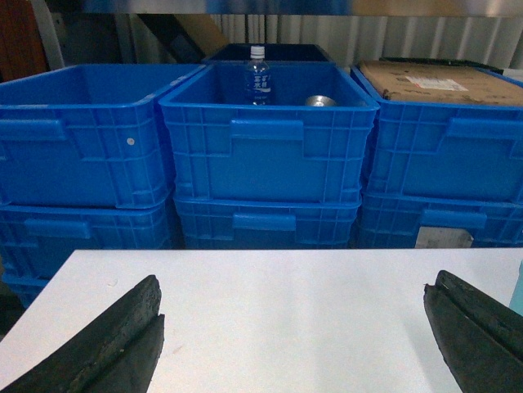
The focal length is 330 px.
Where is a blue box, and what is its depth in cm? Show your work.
Pixel: (288, 151)
Opposite edges: (171, 133), (368, 133)
Span in pixels = 368 − 171 = 197 px
Real span ≈ 28.6 cm
Depth = focal length × real span ÷ span in pixels = 330 × 28.6 ÷ 197 = 47.9 cm
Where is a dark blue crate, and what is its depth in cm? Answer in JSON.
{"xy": [431, 151], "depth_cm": 51.5}
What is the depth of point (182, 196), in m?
0.54
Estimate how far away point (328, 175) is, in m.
0.51
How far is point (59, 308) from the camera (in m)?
0.41
